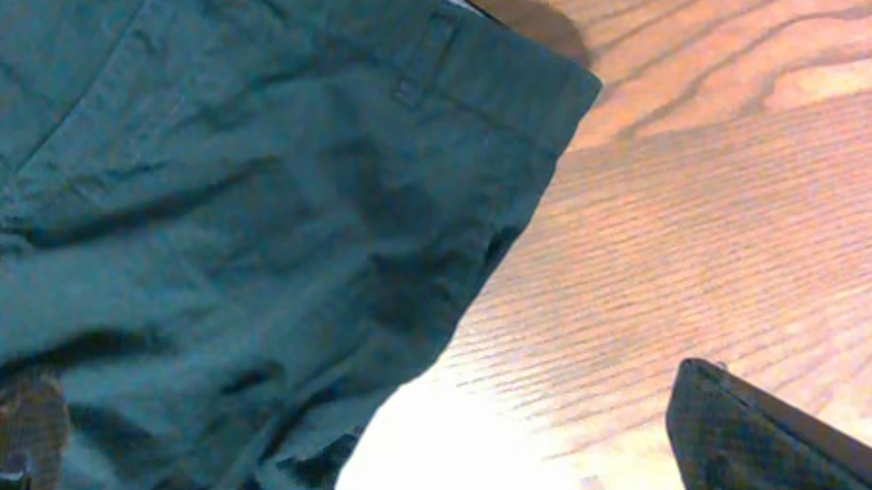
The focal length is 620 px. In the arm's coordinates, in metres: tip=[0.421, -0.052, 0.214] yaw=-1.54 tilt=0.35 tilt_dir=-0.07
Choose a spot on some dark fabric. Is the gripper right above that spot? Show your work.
Dark fabric: at (158, 160)
Going straight down, the gripper lands at: (347, 220)
Gap right in the image ≈ -0.096 m
Gap up in the image ≈ 0.031 m
Image right, in the arm's axes = (cos(yaw), sin(yaw)) = (cos(-1.54), sin(-1.54)) = (0.031, -1.000)
Image up, in the arm's axes = (-sin(yaw), cos(yaw)) = (1.000, 0.031)
Move = gap right × image right + gap up × image up = -0.096 × (0.031, -1.000) + 0.031 × (1.000, 0.031) = (0.028, 0.097) m
New position = tip + move = (0.421, -0.052) + (0.028, 0.097) = (0.449, 0.045) m
Distance to move = √(0.028² + 0.097²) = 0.101 m
Lined up (within 0.02 m)? 0.101 ≥ 0.02, so no
